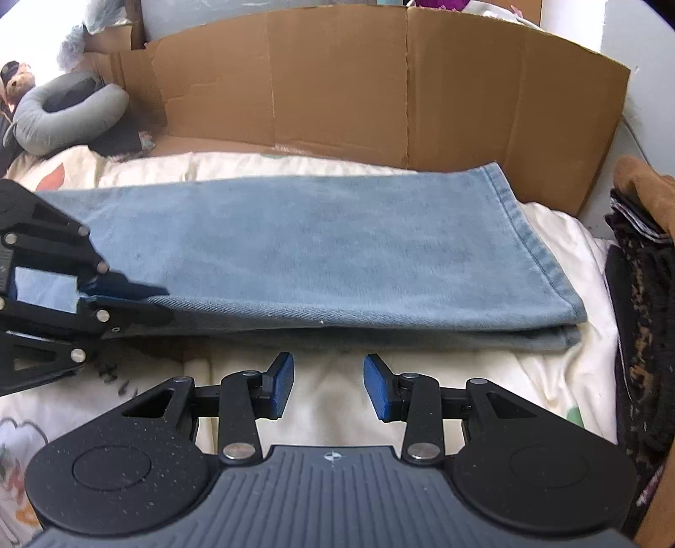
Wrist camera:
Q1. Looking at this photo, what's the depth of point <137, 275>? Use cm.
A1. 24 cm

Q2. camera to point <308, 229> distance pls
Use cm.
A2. 28 cm

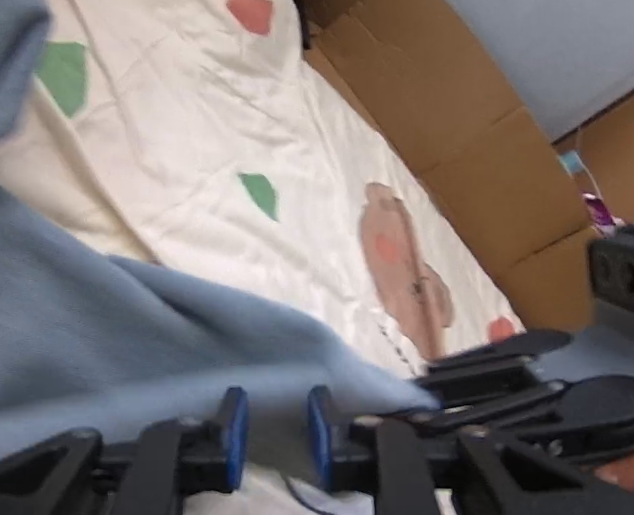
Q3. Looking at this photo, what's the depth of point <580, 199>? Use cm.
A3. 73 cm

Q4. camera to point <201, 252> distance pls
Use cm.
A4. 39 cm

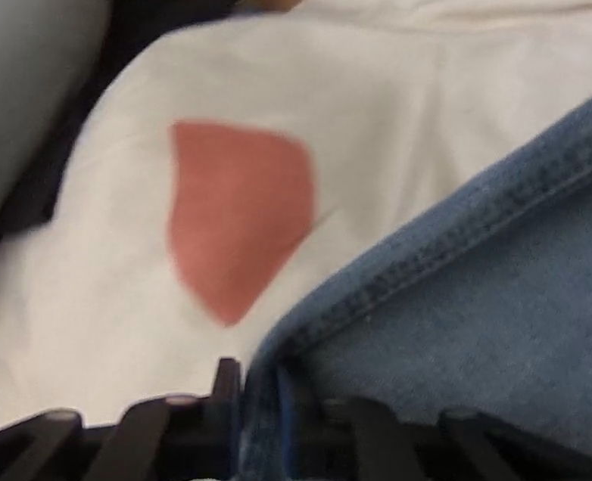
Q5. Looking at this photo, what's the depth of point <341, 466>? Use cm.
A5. 10 cm

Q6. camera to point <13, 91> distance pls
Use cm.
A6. 24 cm

